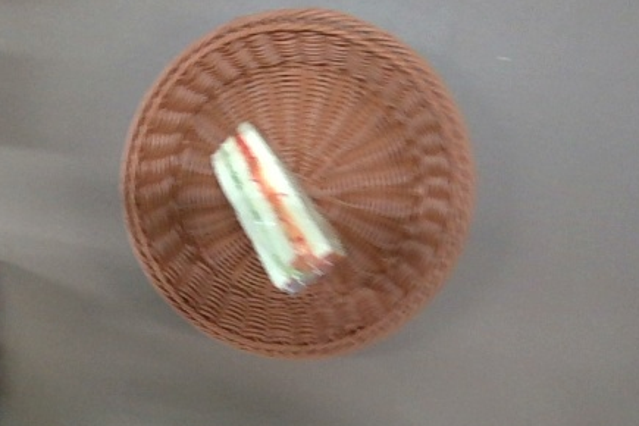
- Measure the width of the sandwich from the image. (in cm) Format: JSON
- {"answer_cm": 5.4}
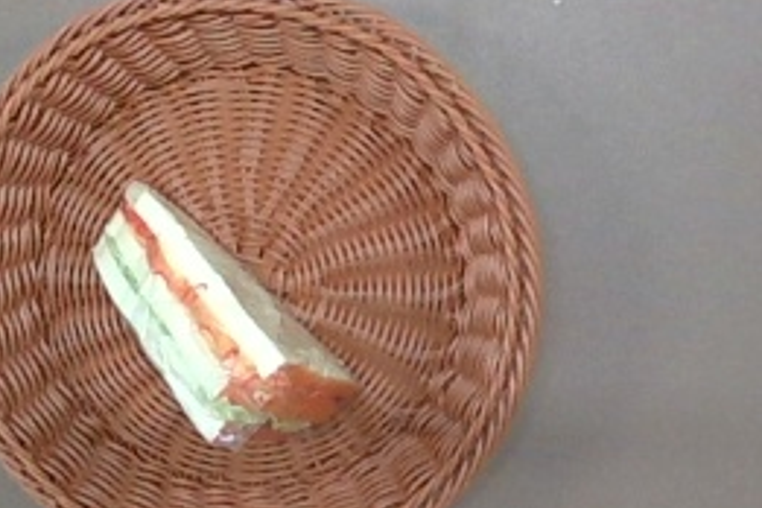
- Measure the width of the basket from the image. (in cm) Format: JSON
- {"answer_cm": 29.1}
